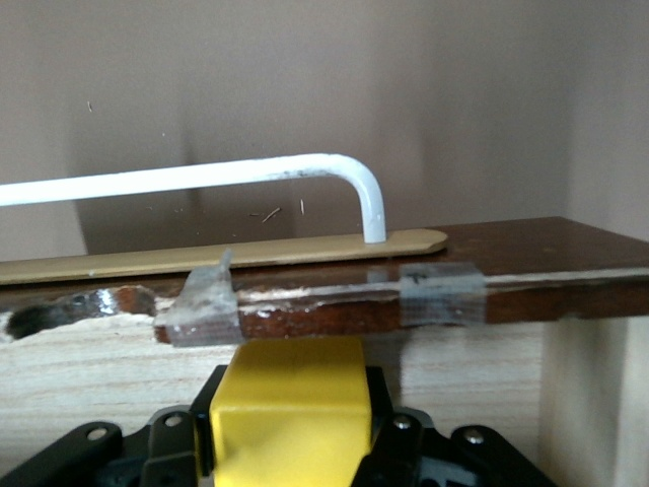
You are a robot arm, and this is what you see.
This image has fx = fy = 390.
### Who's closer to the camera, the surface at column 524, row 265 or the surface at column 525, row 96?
the surface at column 524, row 265

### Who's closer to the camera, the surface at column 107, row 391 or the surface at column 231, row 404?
the surface at column 231, row 404

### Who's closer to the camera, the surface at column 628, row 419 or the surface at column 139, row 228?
the surface at column 628, row 419

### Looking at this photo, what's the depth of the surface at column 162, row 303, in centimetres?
11.1 cm

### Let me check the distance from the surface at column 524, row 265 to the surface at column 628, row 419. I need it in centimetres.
6.4 cm

